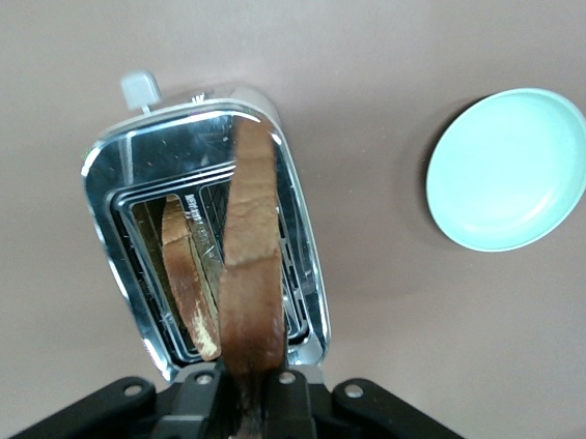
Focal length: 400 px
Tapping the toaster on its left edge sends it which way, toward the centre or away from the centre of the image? toward the centre
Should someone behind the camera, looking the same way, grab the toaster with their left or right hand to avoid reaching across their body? left
